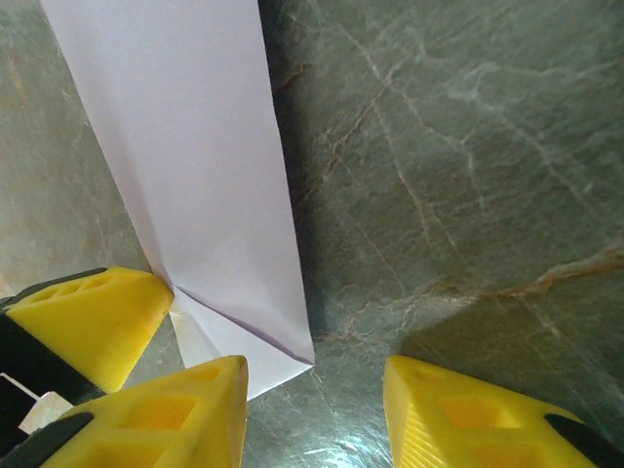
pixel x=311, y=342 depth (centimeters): 11.0
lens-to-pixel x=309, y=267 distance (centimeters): 9.7
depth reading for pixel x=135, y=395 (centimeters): 7.1
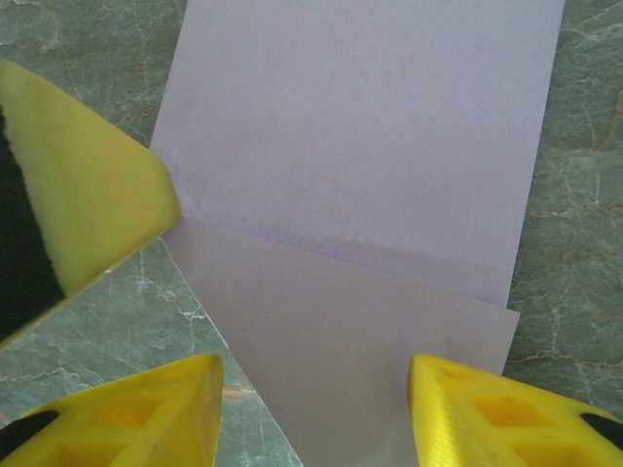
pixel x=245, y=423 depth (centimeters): 13.7
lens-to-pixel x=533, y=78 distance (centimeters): 10.6
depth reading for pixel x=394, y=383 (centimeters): 11.3
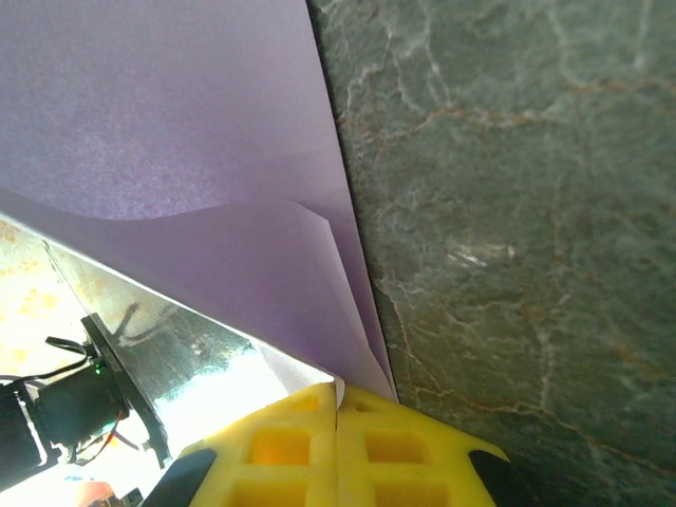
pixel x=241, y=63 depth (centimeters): 7.0
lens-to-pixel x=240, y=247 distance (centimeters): 8.3
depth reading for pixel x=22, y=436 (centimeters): 34.0
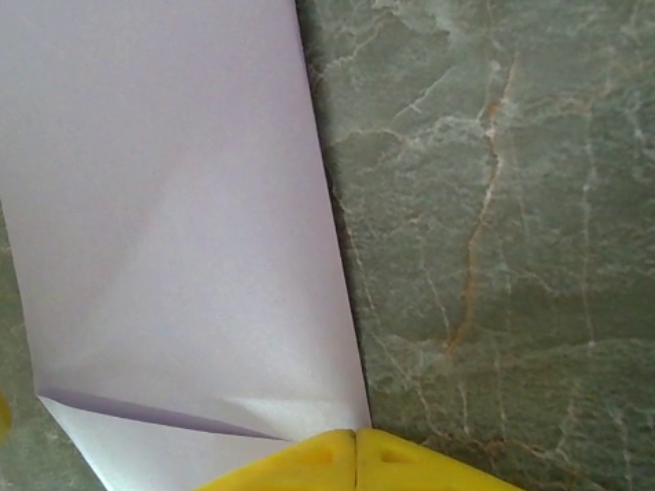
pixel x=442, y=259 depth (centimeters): 8.0
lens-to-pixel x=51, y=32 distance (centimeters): 12.2
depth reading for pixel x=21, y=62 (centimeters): 13.0
